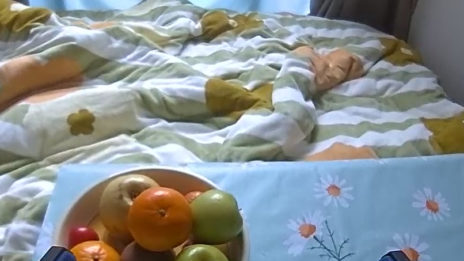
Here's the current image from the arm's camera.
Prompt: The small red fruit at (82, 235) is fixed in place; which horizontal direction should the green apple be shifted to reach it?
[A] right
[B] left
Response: B

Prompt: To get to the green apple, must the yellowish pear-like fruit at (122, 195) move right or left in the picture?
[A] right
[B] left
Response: A

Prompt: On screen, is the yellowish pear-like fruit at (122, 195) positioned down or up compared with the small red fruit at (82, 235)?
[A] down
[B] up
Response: B

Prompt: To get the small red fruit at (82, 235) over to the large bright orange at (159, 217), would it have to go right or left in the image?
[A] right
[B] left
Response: A

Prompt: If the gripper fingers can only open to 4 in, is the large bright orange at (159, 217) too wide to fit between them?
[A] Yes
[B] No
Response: B

